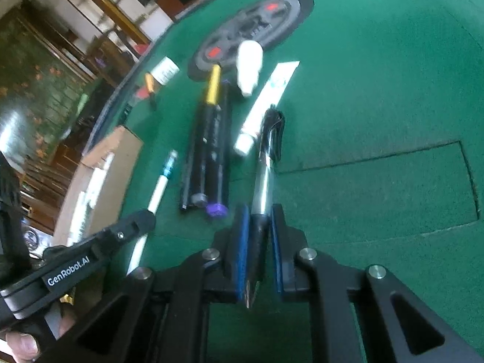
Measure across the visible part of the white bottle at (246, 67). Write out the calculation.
True size ≈ 2.4 cm
Opposite edges: (236, 66), (259, 70)
Size in the image = √((259 − 236)² + (70 − 66)²) = 23 px
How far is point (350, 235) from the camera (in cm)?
11.0
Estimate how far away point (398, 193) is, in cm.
10.6
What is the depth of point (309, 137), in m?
0.158
